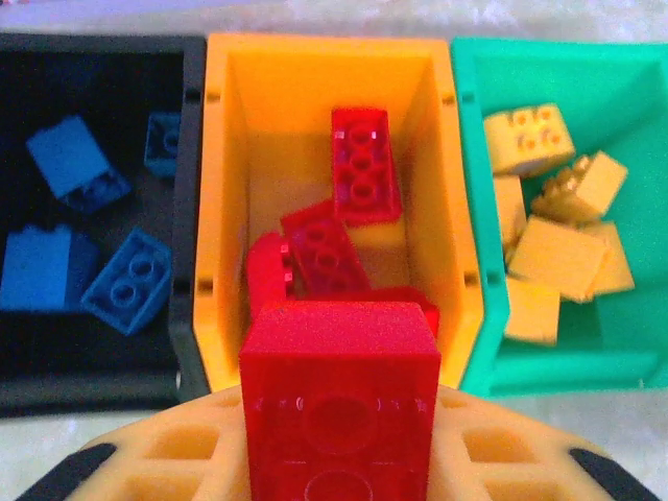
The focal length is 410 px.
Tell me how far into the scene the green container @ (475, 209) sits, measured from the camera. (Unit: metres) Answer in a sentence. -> The distance between the lens and the green container @ (475, 209) is 0.185m.
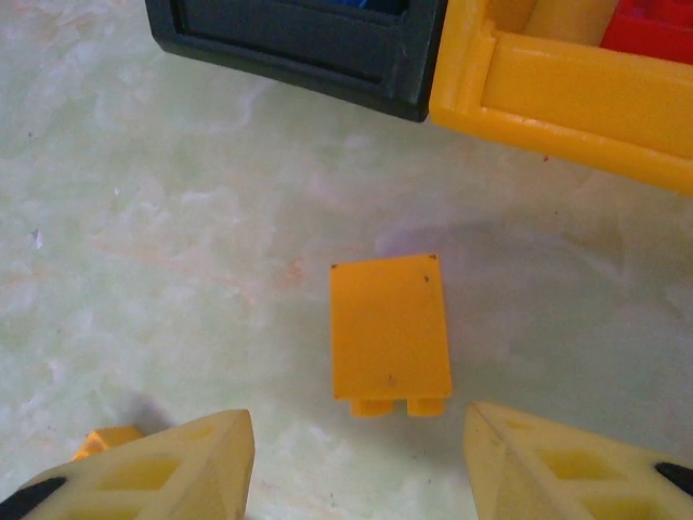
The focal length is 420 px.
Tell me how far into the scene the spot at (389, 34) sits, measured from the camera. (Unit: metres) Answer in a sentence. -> The distance between the lens and the spot at (389, 34) is 0.124m.
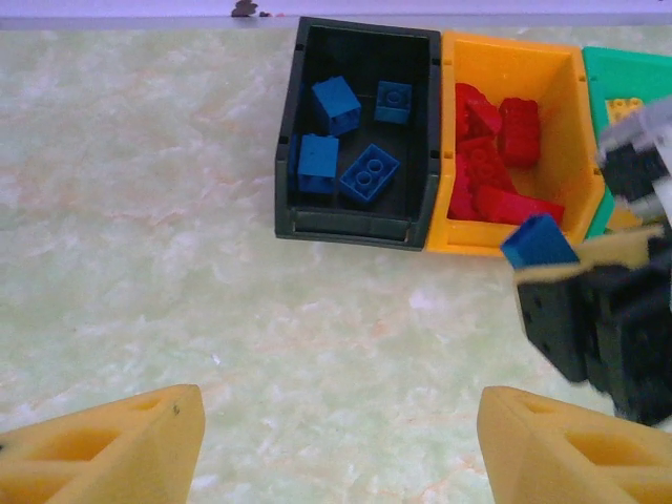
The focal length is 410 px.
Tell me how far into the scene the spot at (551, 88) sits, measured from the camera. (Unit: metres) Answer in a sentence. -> The distance between the lens and the spot at (551, 88) is 0.369m.
